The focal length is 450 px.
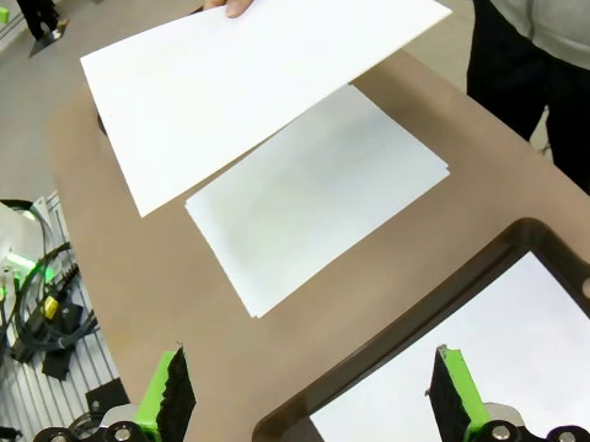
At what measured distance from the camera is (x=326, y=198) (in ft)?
1.82

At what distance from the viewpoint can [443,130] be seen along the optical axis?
1.796 feet

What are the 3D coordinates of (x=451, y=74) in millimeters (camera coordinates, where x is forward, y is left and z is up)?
(1690, -643, 610)

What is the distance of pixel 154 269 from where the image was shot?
58.6 centimetres

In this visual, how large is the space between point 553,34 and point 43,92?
305.1cm

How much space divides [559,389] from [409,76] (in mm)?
458

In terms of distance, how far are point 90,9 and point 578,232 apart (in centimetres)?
367.8

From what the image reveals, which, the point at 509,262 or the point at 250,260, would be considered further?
the point at 250,260

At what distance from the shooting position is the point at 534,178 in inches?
18.92

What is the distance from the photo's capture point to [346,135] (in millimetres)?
589

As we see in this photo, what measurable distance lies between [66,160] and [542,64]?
2.763ft

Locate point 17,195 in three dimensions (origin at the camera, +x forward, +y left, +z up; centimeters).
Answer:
(218.8, 158.0, 14.9)

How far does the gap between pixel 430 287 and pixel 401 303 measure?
0.04m

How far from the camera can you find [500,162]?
1.648 feet

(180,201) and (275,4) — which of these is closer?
(275,4)

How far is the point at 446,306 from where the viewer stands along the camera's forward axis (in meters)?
0.44

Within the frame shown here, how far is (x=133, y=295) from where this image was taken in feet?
1.90

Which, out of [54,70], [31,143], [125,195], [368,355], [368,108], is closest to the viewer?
[368,355]

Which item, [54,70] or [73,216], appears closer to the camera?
[73,216]

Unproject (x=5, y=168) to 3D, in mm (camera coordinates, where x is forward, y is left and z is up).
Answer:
(2374, 1826, 335)

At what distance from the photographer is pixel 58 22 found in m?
2.98

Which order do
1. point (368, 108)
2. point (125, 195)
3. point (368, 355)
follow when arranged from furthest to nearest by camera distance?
point (125, 195) → point (368, 108) → point (368, 355)

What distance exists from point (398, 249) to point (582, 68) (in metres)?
0.38
